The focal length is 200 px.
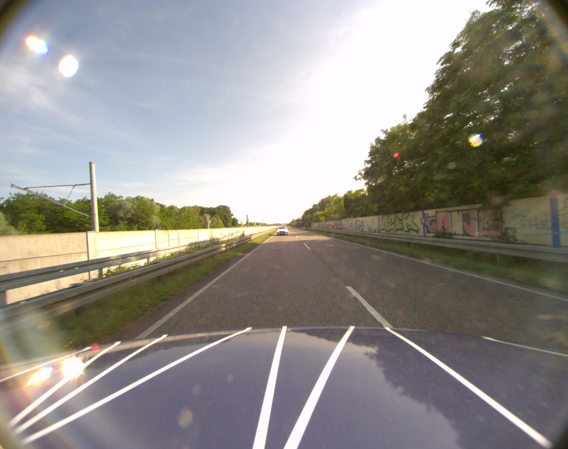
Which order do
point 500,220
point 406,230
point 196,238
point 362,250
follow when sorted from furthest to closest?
point 196,238 > point 406,230 > point 362,250 > point 500,220

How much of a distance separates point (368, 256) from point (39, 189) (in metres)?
20.4

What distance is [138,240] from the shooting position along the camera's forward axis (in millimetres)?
13363

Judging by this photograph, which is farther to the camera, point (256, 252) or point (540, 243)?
point (256, 252)

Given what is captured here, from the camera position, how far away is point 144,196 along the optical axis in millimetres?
66039

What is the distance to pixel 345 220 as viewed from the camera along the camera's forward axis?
1173 inches

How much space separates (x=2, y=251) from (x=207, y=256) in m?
7.88

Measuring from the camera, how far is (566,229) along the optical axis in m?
6.02

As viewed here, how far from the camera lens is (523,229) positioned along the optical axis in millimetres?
7102

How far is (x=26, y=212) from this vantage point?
45.7 meters

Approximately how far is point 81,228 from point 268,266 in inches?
2739

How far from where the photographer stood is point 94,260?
1021cm

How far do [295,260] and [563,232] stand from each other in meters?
8.89

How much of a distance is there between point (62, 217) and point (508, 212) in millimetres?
76051

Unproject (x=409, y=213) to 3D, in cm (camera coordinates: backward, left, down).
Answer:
(-1280, -795, -84)

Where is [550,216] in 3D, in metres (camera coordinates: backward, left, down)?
(-6.39, -8.49, -0.33)

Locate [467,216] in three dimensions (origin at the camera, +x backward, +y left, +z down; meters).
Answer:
(-9.34, -8.52, -0.46)

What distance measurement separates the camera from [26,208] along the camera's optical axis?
156 feet

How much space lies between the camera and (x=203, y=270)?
24.0 ft

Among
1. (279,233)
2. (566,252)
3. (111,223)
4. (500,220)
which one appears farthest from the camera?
(111,223)

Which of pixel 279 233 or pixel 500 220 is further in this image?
pixel 279 233

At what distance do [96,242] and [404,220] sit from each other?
18922 millimetres

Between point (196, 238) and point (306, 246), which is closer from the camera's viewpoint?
point (306, 246)
